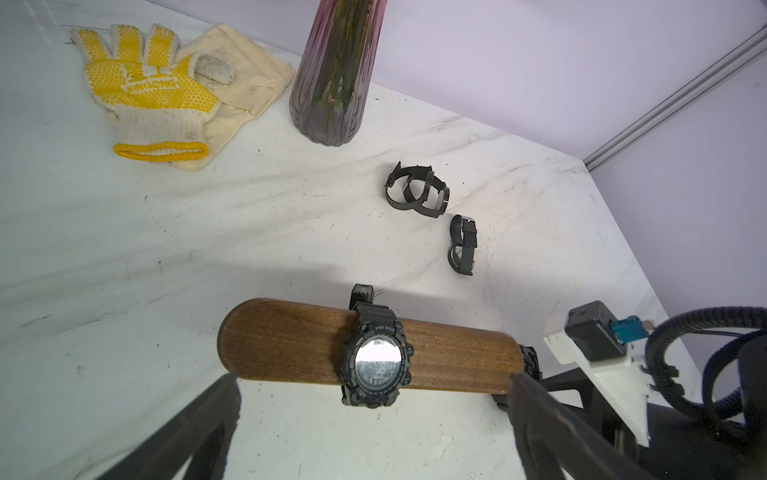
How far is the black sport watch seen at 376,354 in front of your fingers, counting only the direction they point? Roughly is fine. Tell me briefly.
7 centimeters along the approach axis.
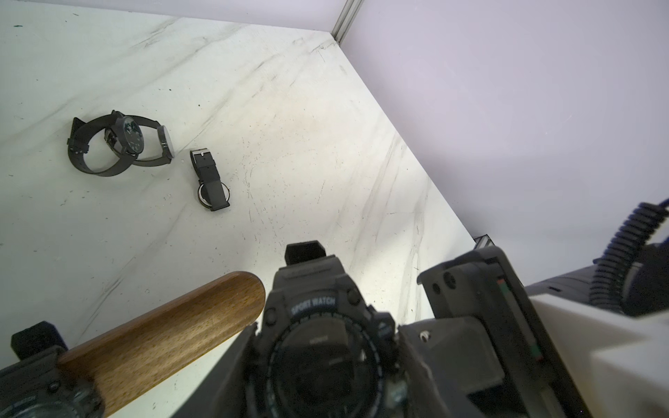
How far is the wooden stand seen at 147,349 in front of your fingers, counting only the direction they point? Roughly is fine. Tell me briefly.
5 centimeters along the approach axis.
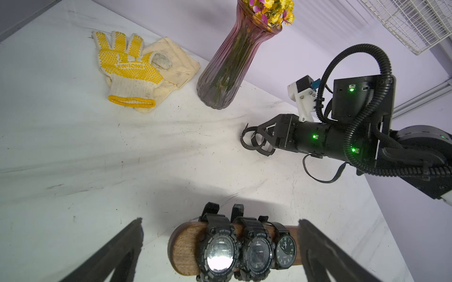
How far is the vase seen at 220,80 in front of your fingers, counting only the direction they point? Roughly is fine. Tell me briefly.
32 centimeters along the approach axis.
